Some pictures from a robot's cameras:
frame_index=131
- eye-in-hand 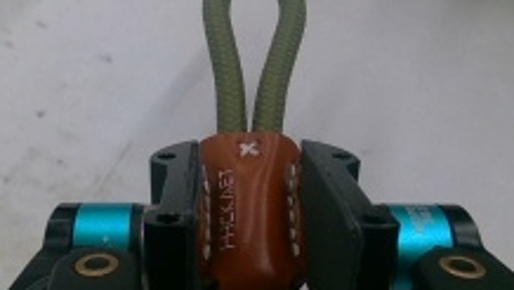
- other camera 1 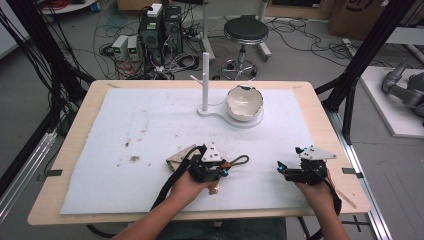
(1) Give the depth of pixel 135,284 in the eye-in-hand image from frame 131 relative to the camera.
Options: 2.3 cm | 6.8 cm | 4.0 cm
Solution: 6.8 cm
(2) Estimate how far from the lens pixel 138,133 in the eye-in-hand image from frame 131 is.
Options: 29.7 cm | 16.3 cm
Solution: 16.3 cm
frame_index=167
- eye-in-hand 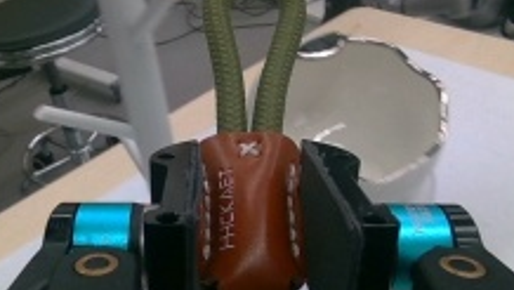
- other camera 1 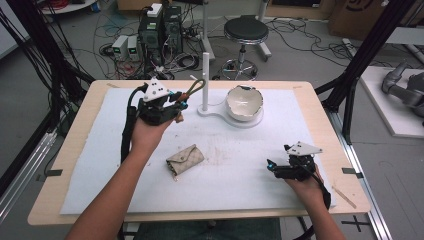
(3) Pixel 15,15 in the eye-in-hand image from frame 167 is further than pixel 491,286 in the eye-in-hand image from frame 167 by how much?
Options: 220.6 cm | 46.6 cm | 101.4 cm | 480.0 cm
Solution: 101.4 cm
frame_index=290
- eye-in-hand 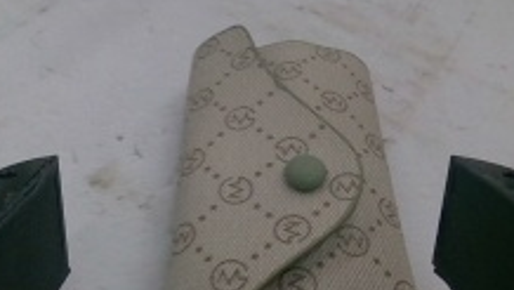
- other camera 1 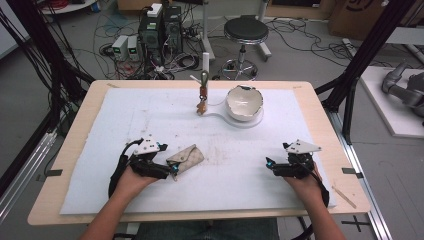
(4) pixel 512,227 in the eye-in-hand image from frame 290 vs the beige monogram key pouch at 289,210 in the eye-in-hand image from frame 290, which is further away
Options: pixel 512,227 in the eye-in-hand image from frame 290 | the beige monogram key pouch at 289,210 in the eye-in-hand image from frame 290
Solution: the beige monogram key pouch at 289,210 in the eye-in-hand image from frame 290
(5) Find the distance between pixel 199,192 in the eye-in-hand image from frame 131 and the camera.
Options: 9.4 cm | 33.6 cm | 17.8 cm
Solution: 9.4 cm
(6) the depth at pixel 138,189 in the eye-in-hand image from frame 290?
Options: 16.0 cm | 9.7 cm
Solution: 16.0 cm
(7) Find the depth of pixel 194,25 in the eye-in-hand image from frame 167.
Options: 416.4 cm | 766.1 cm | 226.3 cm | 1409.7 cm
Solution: 226.3 cm
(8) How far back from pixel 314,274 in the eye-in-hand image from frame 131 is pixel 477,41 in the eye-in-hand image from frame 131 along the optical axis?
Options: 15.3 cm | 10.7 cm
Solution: 10.7 cm
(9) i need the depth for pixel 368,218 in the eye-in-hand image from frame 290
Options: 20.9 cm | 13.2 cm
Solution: 13.2 cm
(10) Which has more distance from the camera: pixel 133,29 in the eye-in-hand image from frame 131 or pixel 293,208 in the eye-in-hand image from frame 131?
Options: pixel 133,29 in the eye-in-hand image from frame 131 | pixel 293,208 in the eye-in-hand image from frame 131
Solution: pixel 133,29 in the eye-in-hand image from frame 131
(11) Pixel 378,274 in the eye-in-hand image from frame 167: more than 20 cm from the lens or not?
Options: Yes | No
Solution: No
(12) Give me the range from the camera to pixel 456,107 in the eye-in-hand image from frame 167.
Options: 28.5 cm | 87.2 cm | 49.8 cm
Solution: 49.8 cm
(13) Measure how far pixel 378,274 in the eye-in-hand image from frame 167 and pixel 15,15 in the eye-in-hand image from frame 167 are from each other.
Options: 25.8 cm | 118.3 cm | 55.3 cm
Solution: 118.3 cm
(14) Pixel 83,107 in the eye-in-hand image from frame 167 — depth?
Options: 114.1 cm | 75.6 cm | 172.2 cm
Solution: 172.2 cm
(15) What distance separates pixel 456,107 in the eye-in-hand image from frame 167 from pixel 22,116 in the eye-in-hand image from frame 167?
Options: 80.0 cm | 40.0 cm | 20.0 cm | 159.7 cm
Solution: 159.7 cm
